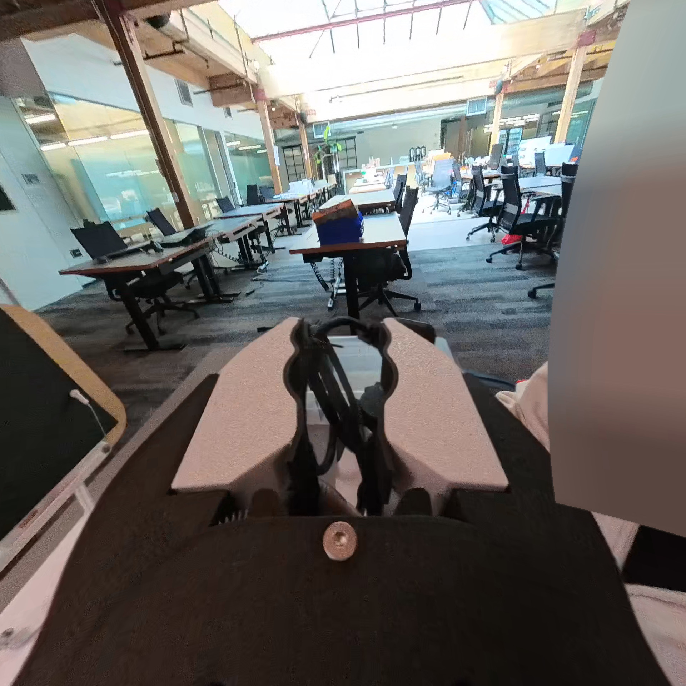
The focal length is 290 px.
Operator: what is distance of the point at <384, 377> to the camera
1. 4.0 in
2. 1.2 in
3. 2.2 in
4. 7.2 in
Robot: 1.
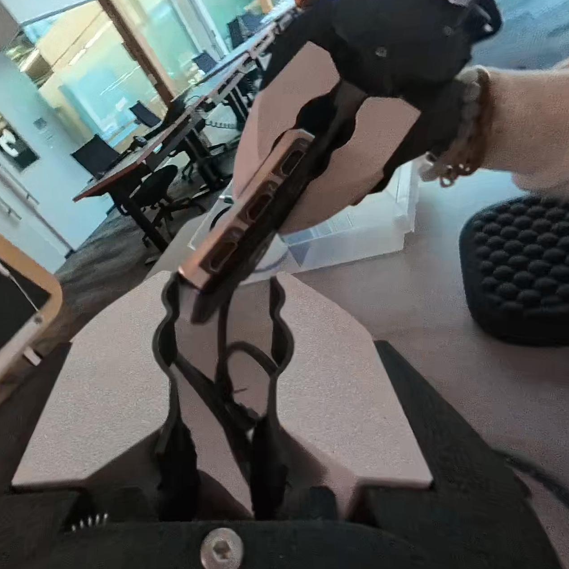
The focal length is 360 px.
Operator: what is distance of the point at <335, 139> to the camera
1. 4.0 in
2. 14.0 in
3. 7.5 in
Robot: 3.
